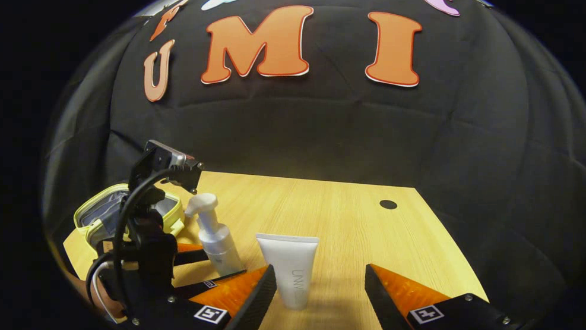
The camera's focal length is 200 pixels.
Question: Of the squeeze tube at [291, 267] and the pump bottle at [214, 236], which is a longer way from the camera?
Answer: The pump bottle.

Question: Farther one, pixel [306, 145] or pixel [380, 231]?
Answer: Pixel [306, 145].

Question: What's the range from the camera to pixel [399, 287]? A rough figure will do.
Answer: About 8 centimetres.

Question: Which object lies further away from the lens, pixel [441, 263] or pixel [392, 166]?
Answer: Pixel [392, 166].

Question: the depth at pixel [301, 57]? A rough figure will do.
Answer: About 44 centimetres.

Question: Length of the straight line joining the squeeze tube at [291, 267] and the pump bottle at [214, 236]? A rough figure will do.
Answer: About 11 centimetres.

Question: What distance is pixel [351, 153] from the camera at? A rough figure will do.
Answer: About 55 centimetres.

